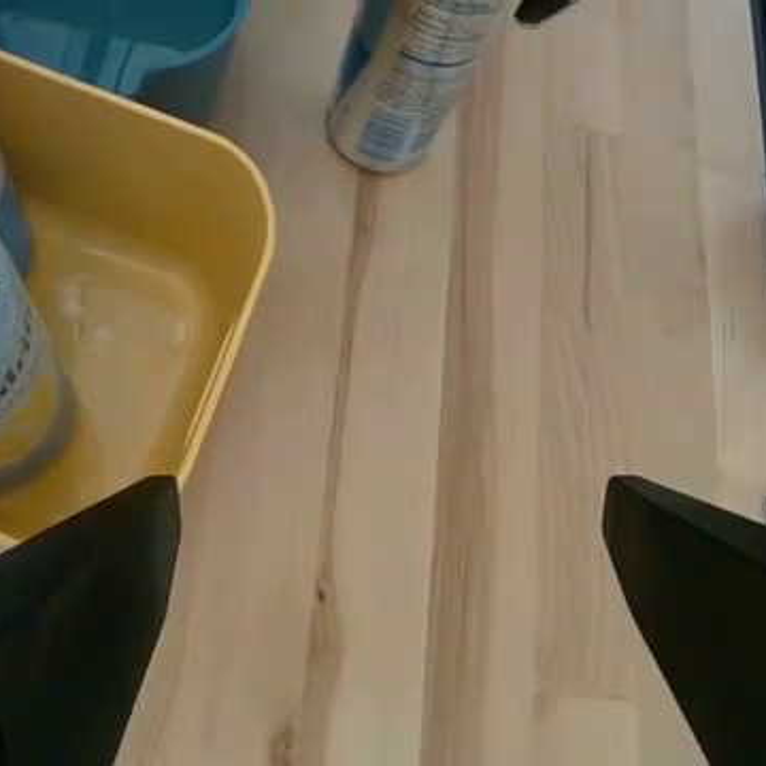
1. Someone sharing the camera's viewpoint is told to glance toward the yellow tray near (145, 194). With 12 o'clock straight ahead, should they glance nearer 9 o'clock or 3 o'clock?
9 o'clock
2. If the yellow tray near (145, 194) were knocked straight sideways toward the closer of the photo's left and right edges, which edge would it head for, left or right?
left
